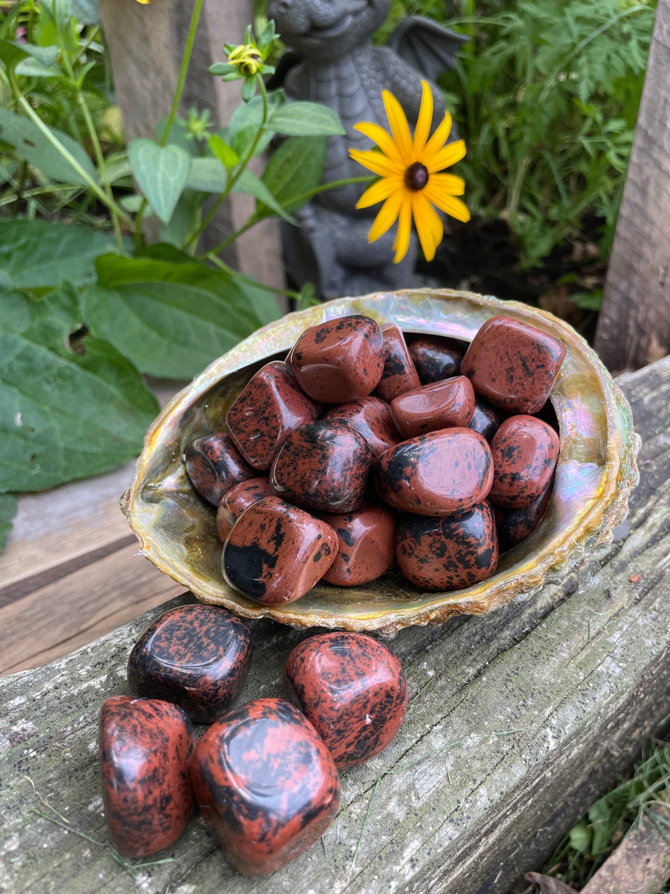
[INFO] the polished tumbled stone located at (265, 784) observed depth: 18 cm
[INFO] depth at the green leaf located at (166, 313): 33 cm
[INFO] farther from camera (the yellow flower located at (412, 175) vs the iridescent shell interior located at (391, 593)): the yellow flower
[INFO] the spot at (118, 45) vs the spot at (351, 331) closest: the spot at (351, 331)
[INFO] the spot at (48, 579) distance from viewpoint: 29 cm
[INFO] point-to-point distance the polished tumbled stone located at (265, 784)–the green leaf located at (166, 313): 20 cm
